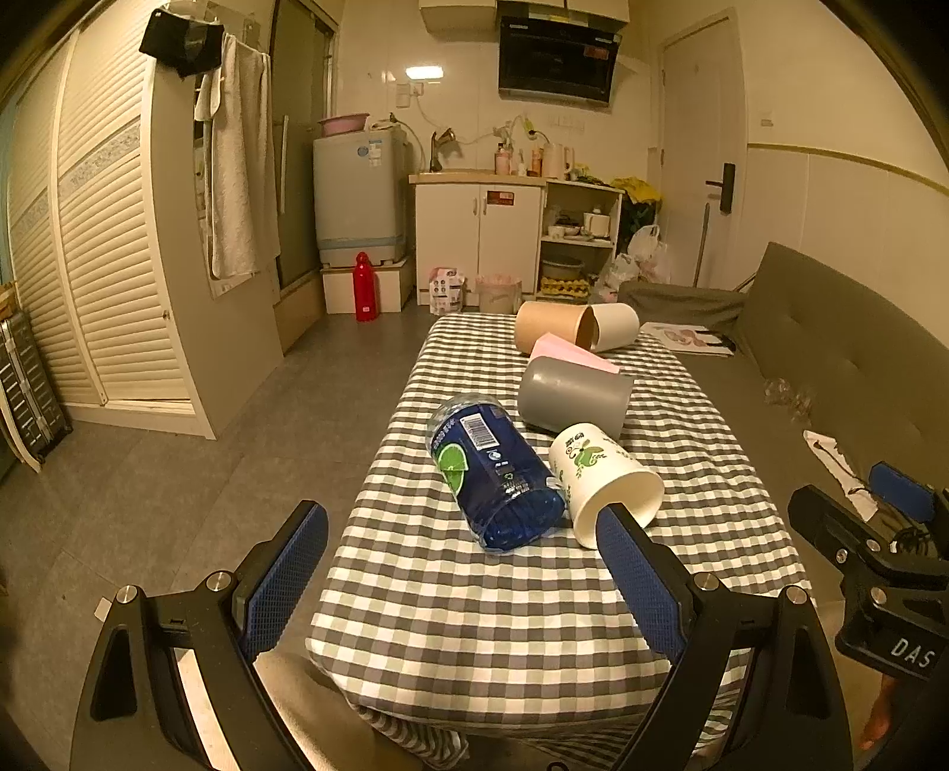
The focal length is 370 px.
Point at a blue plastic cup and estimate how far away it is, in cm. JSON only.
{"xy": [493, 469], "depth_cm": 22.5}
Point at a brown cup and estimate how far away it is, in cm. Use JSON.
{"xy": [552, 327], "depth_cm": 43.2}
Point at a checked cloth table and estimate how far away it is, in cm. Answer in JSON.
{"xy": [510, 623], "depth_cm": 19.6}
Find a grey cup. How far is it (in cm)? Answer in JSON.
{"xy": [573, 395], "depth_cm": 31.4}
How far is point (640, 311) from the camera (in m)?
1.169
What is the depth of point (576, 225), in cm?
202.5
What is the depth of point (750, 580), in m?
0.195
